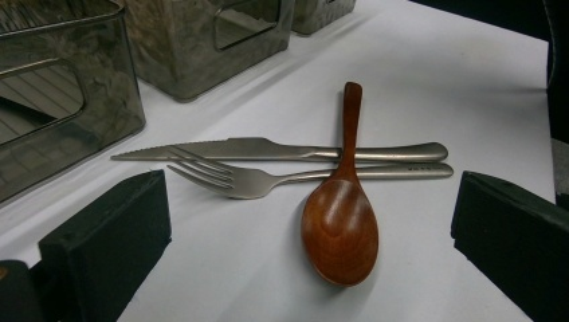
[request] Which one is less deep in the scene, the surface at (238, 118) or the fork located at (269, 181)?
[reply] fork located at (269, 181)
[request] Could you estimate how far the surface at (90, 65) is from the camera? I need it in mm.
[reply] 150
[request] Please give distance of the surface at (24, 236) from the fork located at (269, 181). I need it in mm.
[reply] 126
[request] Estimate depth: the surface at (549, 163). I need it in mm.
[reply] 237
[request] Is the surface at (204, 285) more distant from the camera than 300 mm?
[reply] Nope
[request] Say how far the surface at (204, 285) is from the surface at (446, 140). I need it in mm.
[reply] 214
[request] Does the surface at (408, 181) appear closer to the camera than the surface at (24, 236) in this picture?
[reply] Nope
